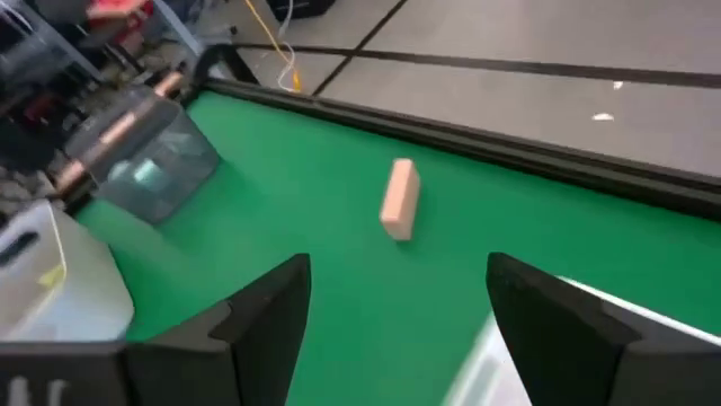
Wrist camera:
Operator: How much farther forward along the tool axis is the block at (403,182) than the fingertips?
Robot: 18.7 centimeters in the pointing direction.
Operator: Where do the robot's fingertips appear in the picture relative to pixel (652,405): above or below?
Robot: In the picture, the robot's fingertips are above pixel (652,405).
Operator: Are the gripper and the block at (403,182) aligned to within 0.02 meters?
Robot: no
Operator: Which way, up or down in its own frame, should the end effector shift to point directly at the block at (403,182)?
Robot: Go down.
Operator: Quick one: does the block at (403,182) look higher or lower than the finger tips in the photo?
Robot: In the photo, the block at (403,182) appears higher than the finger tips.
